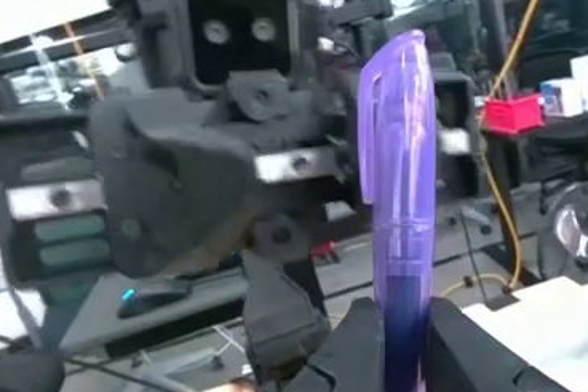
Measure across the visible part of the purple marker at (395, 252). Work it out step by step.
Actual span ≈ 1.1 cm
Edges: (373, 253), (434, 252)
Span in the image = √((434 - 373)² + (253 - 252)²) = 61 px
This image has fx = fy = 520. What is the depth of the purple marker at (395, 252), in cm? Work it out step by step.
Depth = focal length · actual span / span in the image = 520 · 1.1 / 61 = 9.4 cm
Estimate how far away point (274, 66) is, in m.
0.213
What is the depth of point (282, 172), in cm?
19.2
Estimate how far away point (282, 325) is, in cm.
51.6
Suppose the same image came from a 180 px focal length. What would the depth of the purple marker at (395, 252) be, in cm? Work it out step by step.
Depth = focal length · actual span / span in the image = 180 · 1.1 / 61 = 3.2 cm
